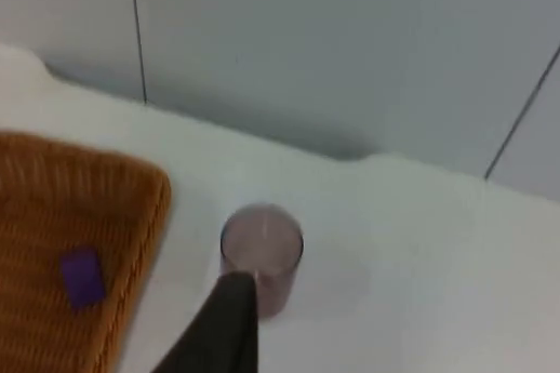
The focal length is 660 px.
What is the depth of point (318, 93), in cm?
70.7
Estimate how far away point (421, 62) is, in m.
0.634
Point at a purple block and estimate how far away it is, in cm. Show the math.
Location: (82, 274)
Edge pixels: (76, 249), (89, 304)
Size in pixels = √((89 − 76)² + (304 − 249)²) = 57 px
Physical size ≈ 5.0 cm
Distance = focal length × physical size ÷ size in pixels = 660 × 5.0 ÷ 57 = 57.9 cm
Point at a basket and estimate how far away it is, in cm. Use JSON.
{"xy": [26, 198], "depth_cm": 65.6}
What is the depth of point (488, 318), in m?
0.632
